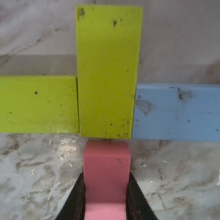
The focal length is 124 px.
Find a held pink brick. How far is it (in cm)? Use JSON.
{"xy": [106, 168], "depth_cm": 7.4}
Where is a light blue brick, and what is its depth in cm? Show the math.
Pixel: (192, 112)
Edges: (192, 140), (194, 84)
Apparent size = sqrt((194 - 192)^2 + (140 - 84)^2) = 56 px
True size: about 2.9 cm
Depth = focal length * true size / apparent size = 124 * 2.9 / 56 = 6.4 cm
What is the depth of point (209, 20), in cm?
6.5
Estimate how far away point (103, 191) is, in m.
0.078
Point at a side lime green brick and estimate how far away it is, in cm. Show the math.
Pixel: (22, 104)
Edges: (19, 133), (19, 75)
Apparent size = 133 - 75 = 58 px
True size: about 3.0 cm
Depth = focal length * true size / apparent size = 124 * 3.0 / 58 = 6.4 cm
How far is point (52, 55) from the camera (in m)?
0.072
